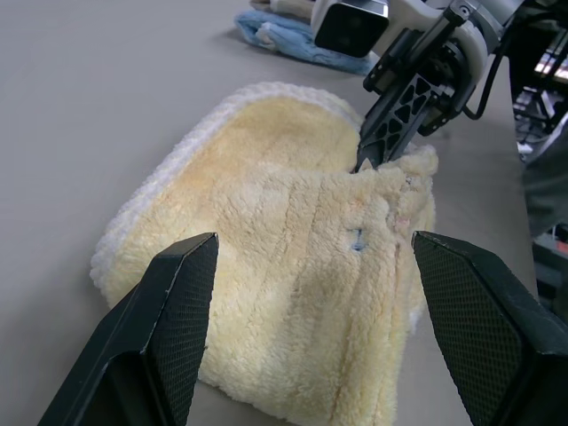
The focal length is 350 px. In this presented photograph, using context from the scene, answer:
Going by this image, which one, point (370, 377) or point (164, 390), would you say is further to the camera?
point (370, 377)

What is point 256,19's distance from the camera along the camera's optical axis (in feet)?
1.319

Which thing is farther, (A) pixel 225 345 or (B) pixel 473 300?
(A) pixel 225 345

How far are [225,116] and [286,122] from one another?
3.5 cm

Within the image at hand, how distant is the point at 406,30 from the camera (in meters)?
0.218

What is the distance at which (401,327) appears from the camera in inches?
4.74

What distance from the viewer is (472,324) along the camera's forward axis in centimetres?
7.1

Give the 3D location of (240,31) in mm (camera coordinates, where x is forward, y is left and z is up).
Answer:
(451, 57, 240)

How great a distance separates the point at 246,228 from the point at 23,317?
9.2cm

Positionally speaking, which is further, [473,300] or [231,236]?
[231,236]

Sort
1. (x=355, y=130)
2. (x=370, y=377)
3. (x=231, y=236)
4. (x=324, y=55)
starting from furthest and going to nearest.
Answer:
(x=324, y=55) → (x=355, y=130) → (x=231, y=236) → (x=370, y=377)

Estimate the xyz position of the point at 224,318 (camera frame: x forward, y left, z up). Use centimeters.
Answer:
(12.8, 2.2, -3.8)

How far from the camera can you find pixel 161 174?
0.145 metres

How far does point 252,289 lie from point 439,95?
0.548 feet

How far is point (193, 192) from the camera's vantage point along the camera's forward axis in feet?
0.490

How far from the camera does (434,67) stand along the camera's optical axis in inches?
8.37

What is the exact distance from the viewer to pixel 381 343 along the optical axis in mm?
116

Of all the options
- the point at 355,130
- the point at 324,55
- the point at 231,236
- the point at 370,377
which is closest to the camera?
the point at 370,377

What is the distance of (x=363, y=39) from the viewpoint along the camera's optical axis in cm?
23.2

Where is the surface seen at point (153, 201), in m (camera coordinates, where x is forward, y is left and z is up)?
(0.136, 0.051, 0.006)

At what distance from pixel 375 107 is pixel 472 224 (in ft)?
0.309

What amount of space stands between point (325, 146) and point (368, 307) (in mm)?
98

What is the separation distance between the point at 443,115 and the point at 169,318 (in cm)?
21.2
